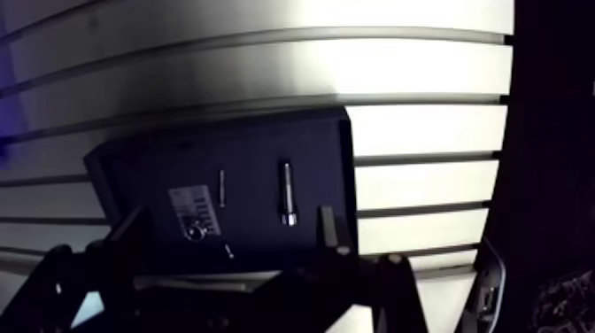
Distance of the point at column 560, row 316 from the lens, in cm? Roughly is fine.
around 146 centimeters
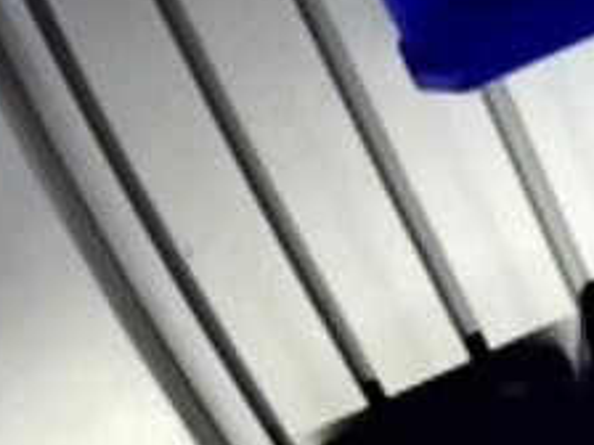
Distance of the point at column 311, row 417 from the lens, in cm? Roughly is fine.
around 45 centimeters
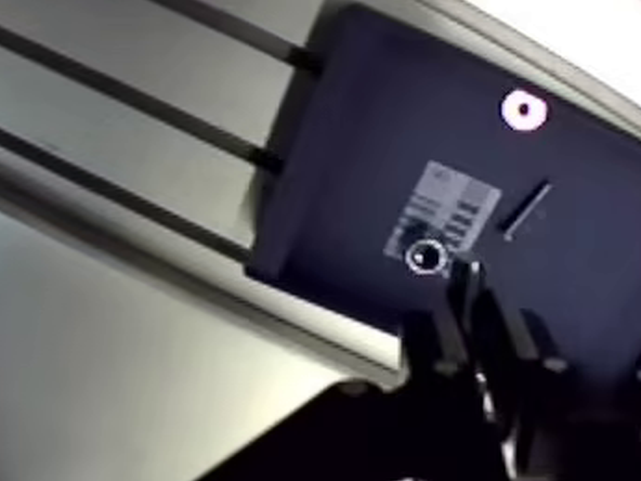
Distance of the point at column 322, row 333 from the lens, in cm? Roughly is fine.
around 36 centimeters
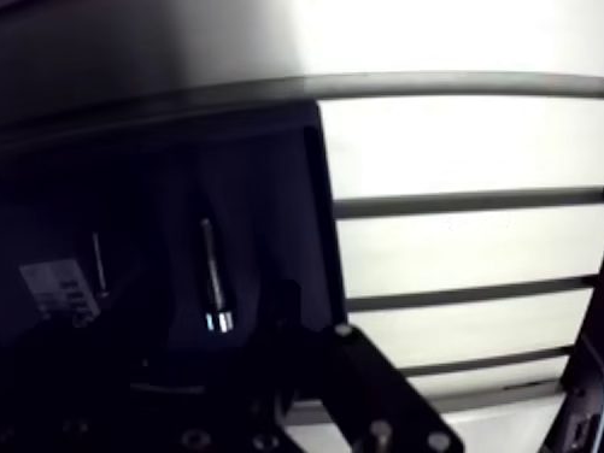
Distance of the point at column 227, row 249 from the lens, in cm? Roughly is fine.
around 18 centimeters
